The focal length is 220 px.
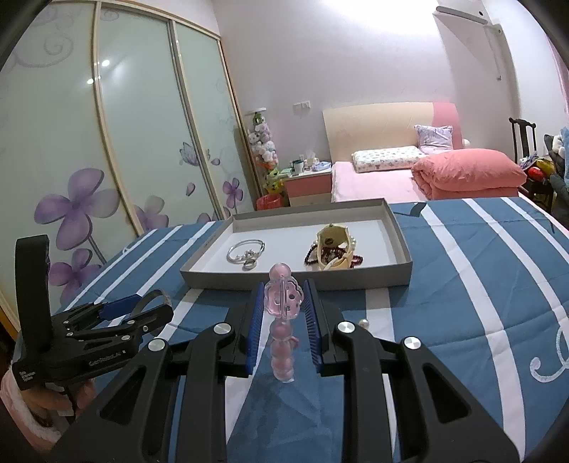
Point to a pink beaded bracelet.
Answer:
[283, 310]

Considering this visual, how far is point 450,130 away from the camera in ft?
5.096

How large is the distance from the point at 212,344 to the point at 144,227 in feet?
4.069

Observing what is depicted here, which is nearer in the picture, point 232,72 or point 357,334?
point 357,334

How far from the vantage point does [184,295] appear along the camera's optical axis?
31.3 centimetres

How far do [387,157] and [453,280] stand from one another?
5.563ft

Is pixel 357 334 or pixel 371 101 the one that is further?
pixel 371 101

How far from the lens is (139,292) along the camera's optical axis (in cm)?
33.7

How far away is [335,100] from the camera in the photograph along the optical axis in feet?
6.173

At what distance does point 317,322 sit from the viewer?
0.081 m

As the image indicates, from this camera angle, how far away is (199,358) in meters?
0.057

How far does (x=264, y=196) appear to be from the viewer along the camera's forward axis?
2312 mm

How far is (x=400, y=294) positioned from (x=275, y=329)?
179 millimetres

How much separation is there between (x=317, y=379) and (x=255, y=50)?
8.671ft

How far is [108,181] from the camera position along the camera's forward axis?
30.97 inches

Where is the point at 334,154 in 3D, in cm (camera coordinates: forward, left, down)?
(208.0, -50.6, -76.7)

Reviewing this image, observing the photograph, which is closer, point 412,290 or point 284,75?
point 412,290

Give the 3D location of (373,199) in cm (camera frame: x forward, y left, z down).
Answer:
(39.1, -17.0, -6.0)
